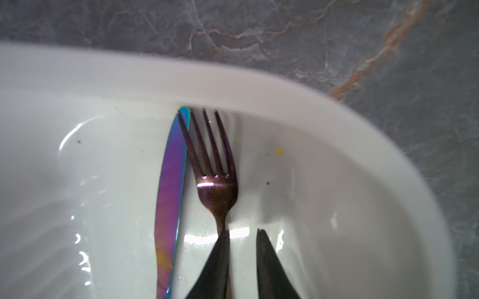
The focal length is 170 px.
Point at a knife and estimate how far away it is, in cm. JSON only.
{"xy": [172, 175], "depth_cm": 9.5}
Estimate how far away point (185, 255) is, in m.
0.11
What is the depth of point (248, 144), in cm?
9.1
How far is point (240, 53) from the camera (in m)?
0.08
